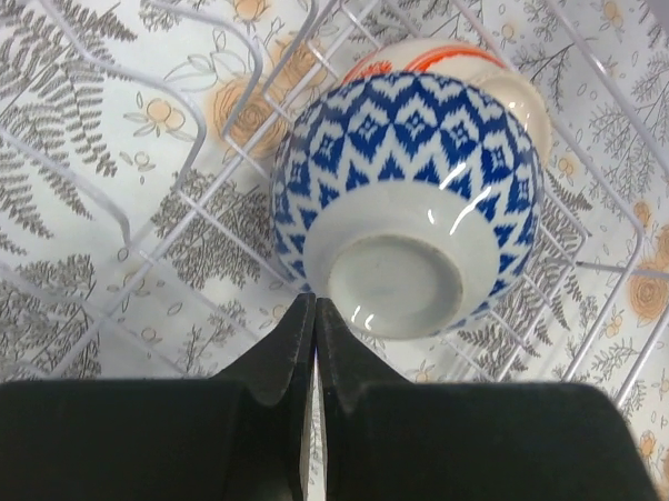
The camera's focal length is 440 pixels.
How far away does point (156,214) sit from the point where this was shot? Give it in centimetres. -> 20.2 centimetres
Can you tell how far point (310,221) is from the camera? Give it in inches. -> 6.1 inches
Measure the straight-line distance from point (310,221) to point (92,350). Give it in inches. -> 4.8 inches
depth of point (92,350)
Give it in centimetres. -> 19.4 centimetres
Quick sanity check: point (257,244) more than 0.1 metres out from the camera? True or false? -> True
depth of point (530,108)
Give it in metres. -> 0.183 metres
